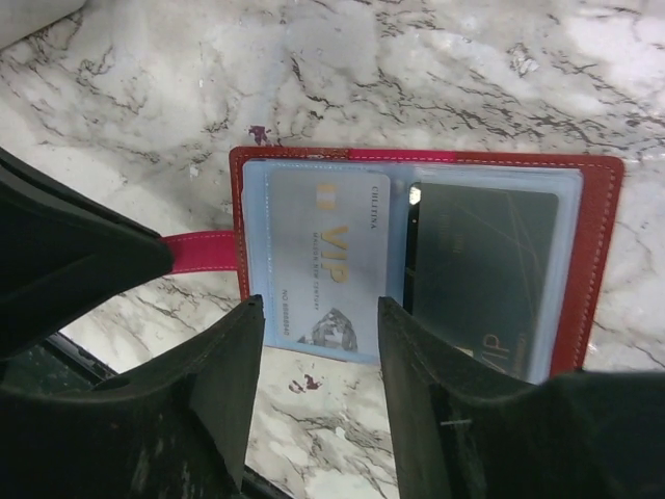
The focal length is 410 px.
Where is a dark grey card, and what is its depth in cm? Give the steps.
Pixel: (483, 239)
Endpoints: (412, 264), (542, 286)
Apparent size = sqrt((542 - 412)^2 + (286 - 264)^2) = 132 px
Physical size ≈ 4.9 cm
Distance = focal length * physical size / apparent size = 410 * 4.9 / 132 = 15.2 cm
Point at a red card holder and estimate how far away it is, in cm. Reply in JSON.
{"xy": [601, 171], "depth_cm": 14.4}
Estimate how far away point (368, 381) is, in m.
0.21
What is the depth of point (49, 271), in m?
0.15
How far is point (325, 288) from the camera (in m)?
0.19
